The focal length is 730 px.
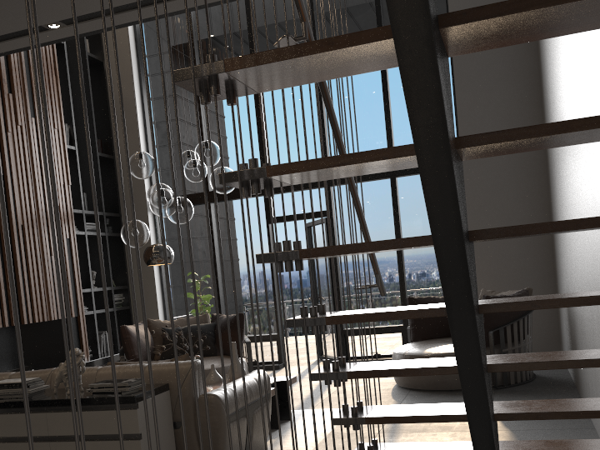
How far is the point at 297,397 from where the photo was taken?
23.9 feet

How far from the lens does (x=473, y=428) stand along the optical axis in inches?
97.9

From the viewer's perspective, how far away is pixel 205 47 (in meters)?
10.4

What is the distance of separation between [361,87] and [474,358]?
7.89m

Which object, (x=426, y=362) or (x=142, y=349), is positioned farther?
(x=142, y=349)

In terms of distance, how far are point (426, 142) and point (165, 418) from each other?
2.88m

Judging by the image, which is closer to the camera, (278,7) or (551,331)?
(551,331)

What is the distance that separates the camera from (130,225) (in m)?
5.98

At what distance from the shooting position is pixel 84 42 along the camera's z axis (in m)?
10.1

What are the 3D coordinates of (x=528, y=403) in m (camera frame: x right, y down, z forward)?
(0.89, 0.70, 2.83)

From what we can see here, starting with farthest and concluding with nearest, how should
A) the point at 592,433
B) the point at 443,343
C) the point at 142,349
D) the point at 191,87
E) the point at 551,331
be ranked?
the point at 551,331, the point at 142,349, the point at 443,343, the point at 592,433, the point at 191,87

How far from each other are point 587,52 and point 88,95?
7.44 m

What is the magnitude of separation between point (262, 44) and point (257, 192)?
8.47 meters

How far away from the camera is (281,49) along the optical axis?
1.73 metres

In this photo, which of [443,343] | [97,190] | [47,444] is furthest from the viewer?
[97,190]

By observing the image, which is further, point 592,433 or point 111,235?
point 111,235

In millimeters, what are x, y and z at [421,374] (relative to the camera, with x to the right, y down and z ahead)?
(428, 527, 2552)

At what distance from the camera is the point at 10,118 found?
8024mm

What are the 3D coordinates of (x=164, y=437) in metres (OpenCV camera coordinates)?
(-0.76, 1.19, 3.98)

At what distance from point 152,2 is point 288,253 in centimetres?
205

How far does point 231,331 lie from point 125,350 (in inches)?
46.9

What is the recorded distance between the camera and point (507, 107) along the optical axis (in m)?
9.01

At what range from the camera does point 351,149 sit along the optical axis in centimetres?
978
